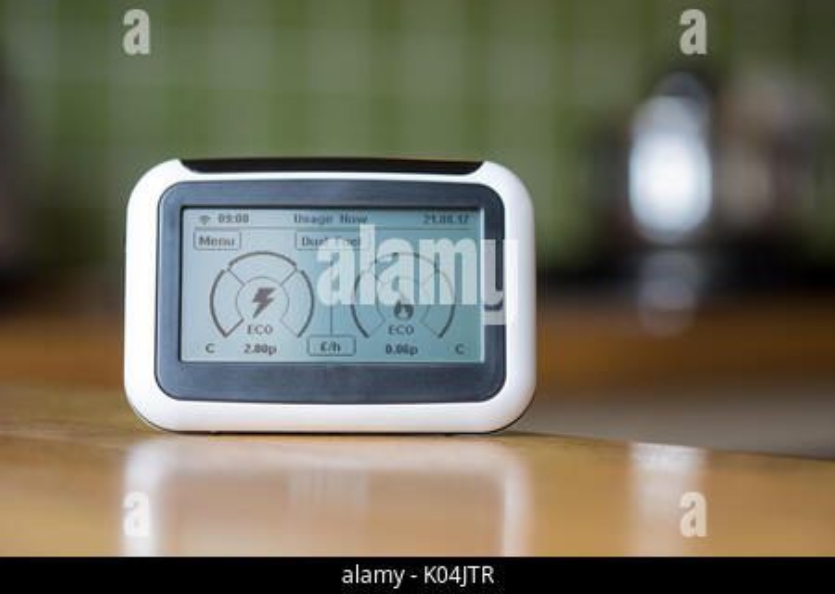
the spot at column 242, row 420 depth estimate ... 49.0 cm
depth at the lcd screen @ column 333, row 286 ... 50.2 cm
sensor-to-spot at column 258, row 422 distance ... 49.1 cm
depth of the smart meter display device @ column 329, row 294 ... 50.3 cm
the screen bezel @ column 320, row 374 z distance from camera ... 49.4 cm
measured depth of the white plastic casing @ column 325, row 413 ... 48.9 cm
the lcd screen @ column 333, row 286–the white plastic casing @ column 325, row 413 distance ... 4.0 cm
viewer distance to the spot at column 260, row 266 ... 50.2 cm
